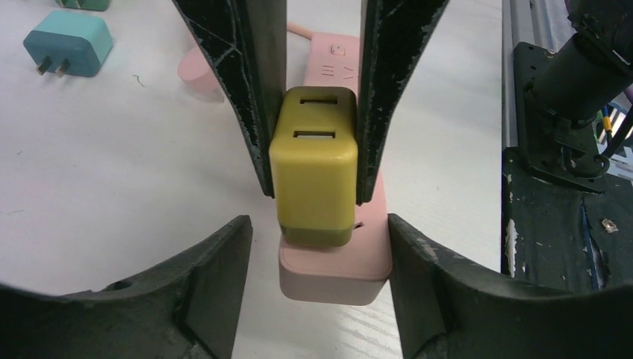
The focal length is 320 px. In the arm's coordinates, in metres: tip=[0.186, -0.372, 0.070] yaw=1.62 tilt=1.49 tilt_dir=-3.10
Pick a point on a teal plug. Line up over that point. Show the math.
Teal plug: at (69, 41)
Going straight down, the gripper lands at: (317, 220)
Gap right in the image ~ -0.182 m
Gap up in the image ~ 0.149 m
Image right, in the arm's axes = (cos(yaw), sin(yaw)) = (cos(1.62), sin(1.62)) = (-0.049, 0.999)
Image up, in the arm's axes = (-sin(yaw), cos(yaw)) = (-0.999, -0.049)
Move = gap right * image right + gap up * image up = -0.182 * (-0.049, 0.999) + 0.149 * (-0.999, -0.049) = (-0.140, -0.189) m
Goal = tip + move = (0.186, -0.372) + (-0.140, -0.189) = (0.046, -0.561) m
Distance to move = sqrt((-0.140)**2 + (-0.189)**2) = 0.235 m
Lined up already (within 0.02 m)? 0.235 >= 0.02, so no
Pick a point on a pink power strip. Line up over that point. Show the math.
Pink power strip: at (337, 276)
Going straight down, the gripper lands at: (317, 220)
Gap right in the image ~ 0.005 m
Gap up in the image ~ -0.032 m
Image right, in the arm's axes = (cos(yaw), sin(yaw)) = (cos(1.62), sin(1.62)) = (-0.049, 0.999)
Image up, in the arm's axes = (-sin(yaw), cos(yaw)) = (-0.999, -0.049)
Move = gap right * image right + gap up * image up = 0.005 * (-0.049, 0.999) + (-0.032) * (-0.999, -0.049) = (0.032, 0.007) m
Goal = tip + move = (0.186, -0.372) + (0.032, 0.007) = (0.218, -0.365) m
Distance to move = sqrt(0.032**2 + 0.007**2) = 0.033 m
Lined up already (within 0.02 m)? 0.033 >= 0.02, so no
